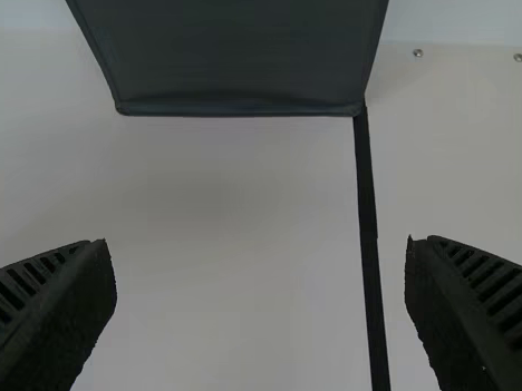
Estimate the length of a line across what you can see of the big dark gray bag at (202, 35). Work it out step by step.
True size ≈ 28.6 cm
Opposite edges: (85, 35), (378, 35)
Size in pixels = 378 - 85 = 293 px
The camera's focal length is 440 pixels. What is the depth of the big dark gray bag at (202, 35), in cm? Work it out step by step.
Distance from the camera = focal length × true size / size in pixels = 440 × 28.6 / 293 = 42.9 cm
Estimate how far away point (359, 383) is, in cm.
40.9
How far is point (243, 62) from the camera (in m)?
0.45
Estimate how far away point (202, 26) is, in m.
0.41
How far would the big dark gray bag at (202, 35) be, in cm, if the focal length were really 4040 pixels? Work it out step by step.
Distance from the camera = focal length × true size / size in pixels = 4040 × 28.6 / 293 = 394.3 cm
